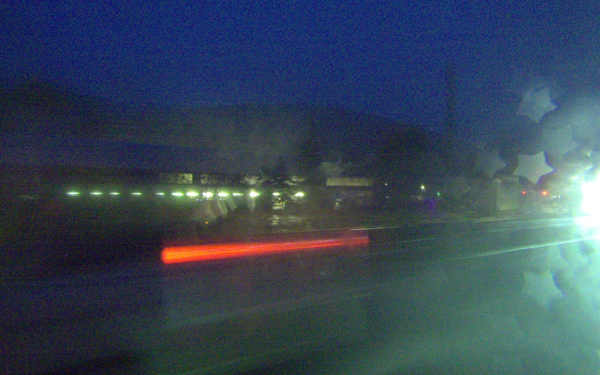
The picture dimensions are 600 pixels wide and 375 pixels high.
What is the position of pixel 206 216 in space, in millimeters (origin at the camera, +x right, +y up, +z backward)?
(-629, -186, -2185)

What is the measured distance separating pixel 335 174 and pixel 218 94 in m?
1.10

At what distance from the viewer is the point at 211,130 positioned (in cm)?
213

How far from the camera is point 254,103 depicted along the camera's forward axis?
2.23 meters

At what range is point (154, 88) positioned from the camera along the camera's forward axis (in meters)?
1.92

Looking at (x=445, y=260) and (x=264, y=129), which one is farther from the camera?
(x=445, y=260)

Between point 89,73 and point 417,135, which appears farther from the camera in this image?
point 417,135

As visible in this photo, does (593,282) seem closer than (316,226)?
No

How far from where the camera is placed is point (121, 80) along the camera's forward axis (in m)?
1.81

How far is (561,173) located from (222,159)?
3843 centimetres

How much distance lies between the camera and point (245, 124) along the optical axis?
224cm

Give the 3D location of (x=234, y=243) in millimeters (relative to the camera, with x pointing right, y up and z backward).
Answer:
(-590, -488, -2934)

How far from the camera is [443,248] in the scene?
8.48 metres

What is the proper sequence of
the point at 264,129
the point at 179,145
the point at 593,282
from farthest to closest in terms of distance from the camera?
1. the point at 593,282
2. the point at 264,129
3. the point at 179,145

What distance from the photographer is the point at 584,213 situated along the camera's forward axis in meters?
29.7

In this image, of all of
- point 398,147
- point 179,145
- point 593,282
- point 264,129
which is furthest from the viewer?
point 398,147

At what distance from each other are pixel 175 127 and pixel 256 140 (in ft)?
1.78

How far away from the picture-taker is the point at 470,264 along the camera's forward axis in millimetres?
7189

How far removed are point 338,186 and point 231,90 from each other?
1069 millimetres

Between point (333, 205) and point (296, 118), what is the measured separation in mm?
733

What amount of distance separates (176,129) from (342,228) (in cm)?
138

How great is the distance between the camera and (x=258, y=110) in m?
2.25

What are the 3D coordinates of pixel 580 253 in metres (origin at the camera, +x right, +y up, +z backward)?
(7.57, -1.70, -8.63)
